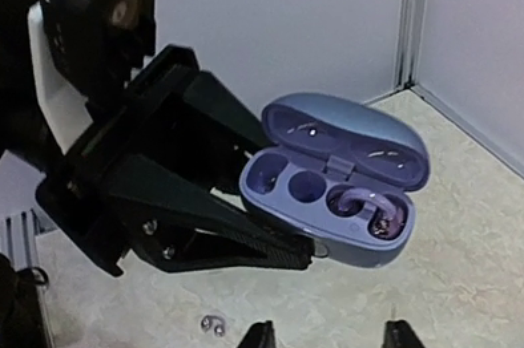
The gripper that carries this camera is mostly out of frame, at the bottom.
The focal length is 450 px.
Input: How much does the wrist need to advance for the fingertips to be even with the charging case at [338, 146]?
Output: About 7.8cm, forward only.
